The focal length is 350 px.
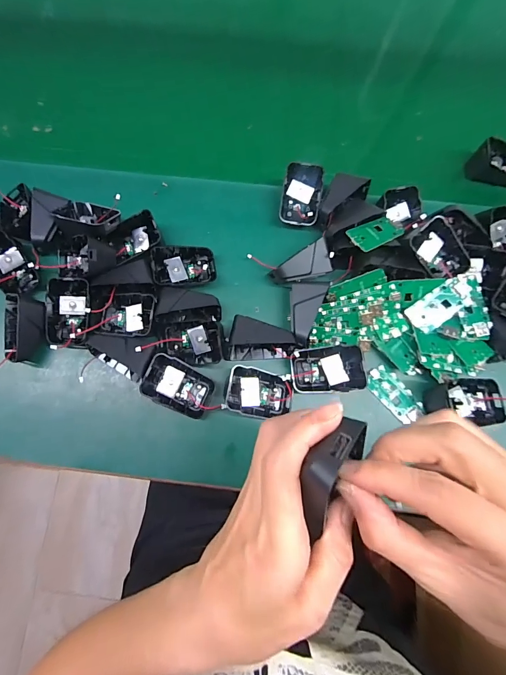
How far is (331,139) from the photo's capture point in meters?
0.66

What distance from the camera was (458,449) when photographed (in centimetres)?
17.3

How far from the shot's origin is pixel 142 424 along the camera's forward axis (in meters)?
0.36

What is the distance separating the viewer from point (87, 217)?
1.231ft

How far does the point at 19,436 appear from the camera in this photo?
343 mm

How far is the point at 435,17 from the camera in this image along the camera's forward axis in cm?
65.0

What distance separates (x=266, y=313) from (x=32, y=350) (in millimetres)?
255

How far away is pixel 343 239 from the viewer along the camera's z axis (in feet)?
1.26

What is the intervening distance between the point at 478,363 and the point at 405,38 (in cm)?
65.8

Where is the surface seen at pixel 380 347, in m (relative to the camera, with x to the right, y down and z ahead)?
(0.131, 0.006, 0.394)

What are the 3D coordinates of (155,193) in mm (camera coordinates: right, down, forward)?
(-125, -184, 413)

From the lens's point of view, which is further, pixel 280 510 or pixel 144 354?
pixel 144 354

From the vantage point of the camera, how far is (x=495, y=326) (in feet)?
1.26

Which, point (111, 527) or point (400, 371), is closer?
point (400, 371)

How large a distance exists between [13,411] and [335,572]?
1.092 ft

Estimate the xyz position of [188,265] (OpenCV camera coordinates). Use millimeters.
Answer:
(-76, -84, 385)

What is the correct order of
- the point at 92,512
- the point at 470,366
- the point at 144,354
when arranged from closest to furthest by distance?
the point at 144,354 < the point at 470,366 < the point at 92,512

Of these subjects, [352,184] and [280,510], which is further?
[352,184]

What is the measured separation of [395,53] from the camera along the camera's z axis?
66.4cm

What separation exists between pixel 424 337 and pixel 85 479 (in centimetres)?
102.9

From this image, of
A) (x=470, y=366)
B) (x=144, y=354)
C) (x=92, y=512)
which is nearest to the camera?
(x=144, y=354)

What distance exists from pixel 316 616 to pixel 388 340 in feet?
0.88

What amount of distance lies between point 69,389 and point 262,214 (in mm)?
299
